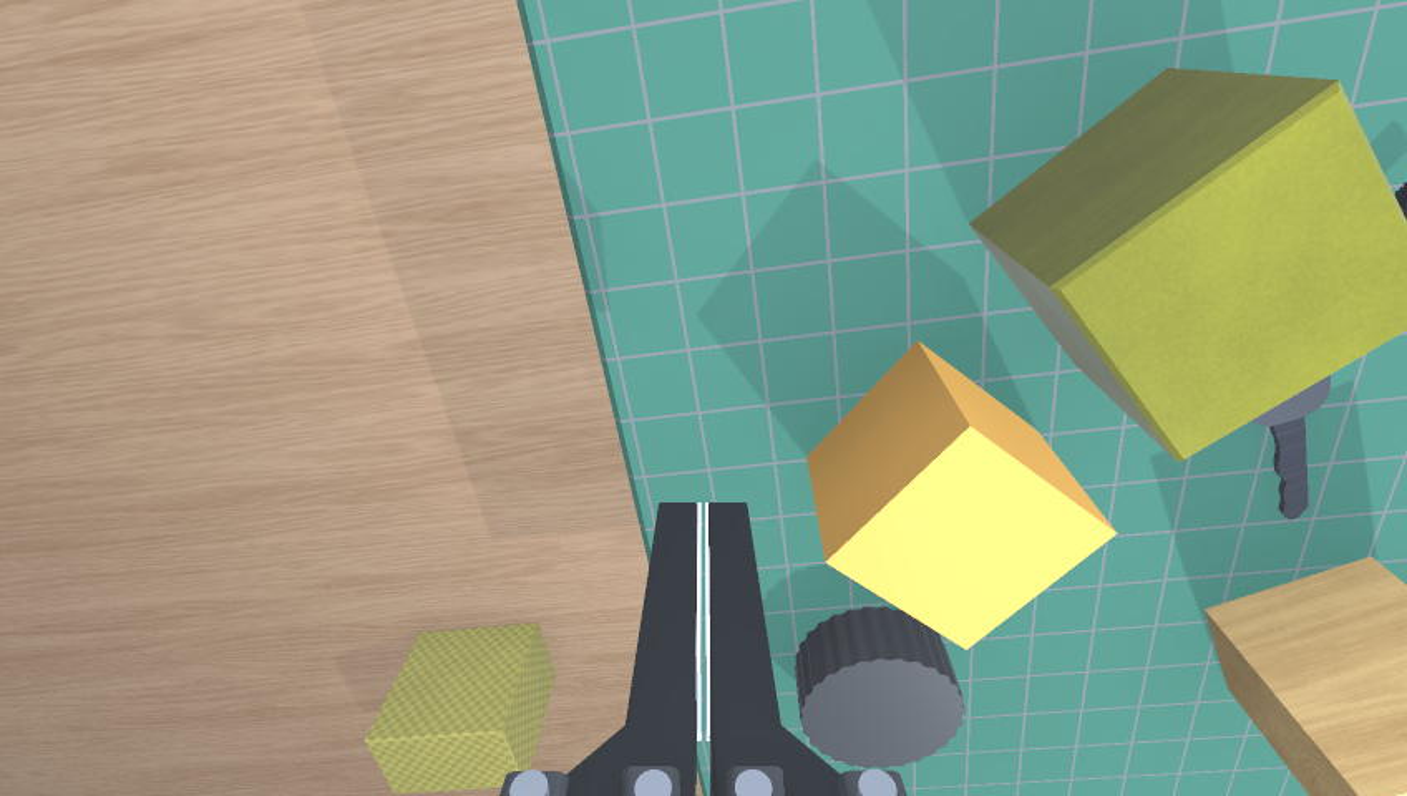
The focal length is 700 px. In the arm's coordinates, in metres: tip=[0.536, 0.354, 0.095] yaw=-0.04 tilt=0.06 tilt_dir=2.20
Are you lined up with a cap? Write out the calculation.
Cap: at (876, 689)
Spot straight below the gripper: (709, 429)
Error right in the picture ≈ 0.048 m
Error up in the picture ≈ -0.072 m
Picture right, in the arm's axes = (cos(yaw), sin(yaw)) = (cos(-0.04), sin(-0.04)) = (0.999, -0.040)
Picture up, in the arm's axes = (-sin(yaw), cos(yaw)) = (0.040, 0.999)
Move = error right × picture right + error up × picture up = 0.048 × (0.999, -0.040) + (-0.072) × (0.040, 0.999) = (0.045, -0.074) m
Target = tip + move = (0.536, 0.354) + (0.045, -0.074) = (0.581, 0.280) m
Distance to move = √(0.045² + (-0.074)²) = 0.087 m
Lined up (within 0.02 m)? 0.087 ≥ 0.02, so no
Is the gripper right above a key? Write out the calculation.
Key: at (1293, 445)
Spot straight below the gripper: (709, 429)
Error right in the picture ≈ 0.148 m
Error up in the picture ≈ 0.000 m
Picture right, in the arm's axes = (cos(yaw), sin(yaw)) = (cos(-0.04), sin(-0.04)) = (0.999, -0.040)
Picture up, in the arm's axes = (-sin(yaw), cos(yaw)) = (0.040, 0.999)
Move = error right × picture right + error up × picture up = 0.148 × (0.999, -0.040) + 0.000 × (0.040, 0.999) = (0.148, -0.006) m
Target = tip + move = (0.536, 0.354) + (0.148, -0.006) = (0.684, 0.348) m
Distance to move = √(0.148² + (-0.006)²) = 0.148 m
Lined up (within 0.02 m)? 0.148 ≥ 0.02, so no
